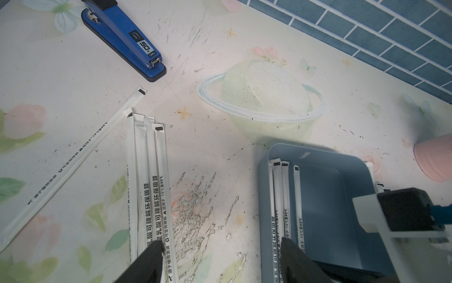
In the wrist camera view, aligning the jaws with the blue stapler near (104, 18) takes a move of 0.162 metres to the left and 0.143 metres up.
Along the tool axis, the blue-grey storage tray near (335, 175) sits beyond the tool tip by 0.172 metres.
The lateral offset of the blue-grey storage tray from the gripper fingertips is 0.205 metres to the right.
Counting only the direction the gripper points, the blue stapler is ahead of the jaw tips by 0.213 metres.
